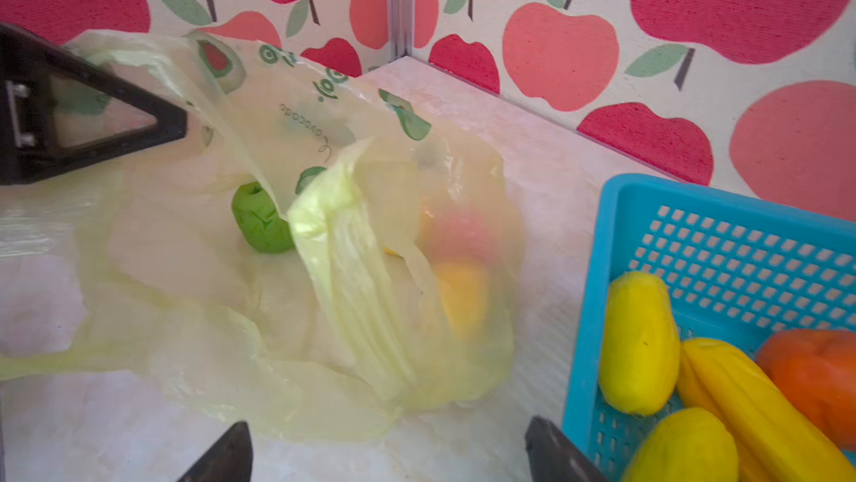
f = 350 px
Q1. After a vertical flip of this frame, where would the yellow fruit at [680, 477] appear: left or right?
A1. right

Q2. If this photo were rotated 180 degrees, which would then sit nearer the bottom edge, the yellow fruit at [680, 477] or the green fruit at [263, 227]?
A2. the green fruit

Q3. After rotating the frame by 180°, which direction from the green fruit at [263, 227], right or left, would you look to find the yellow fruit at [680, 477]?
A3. left

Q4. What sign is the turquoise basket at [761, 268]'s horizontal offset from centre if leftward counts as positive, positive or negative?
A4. negative

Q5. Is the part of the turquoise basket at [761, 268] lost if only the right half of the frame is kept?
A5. no

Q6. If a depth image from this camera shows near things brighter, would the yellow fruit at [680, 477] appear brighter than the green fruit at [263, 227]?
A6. yes

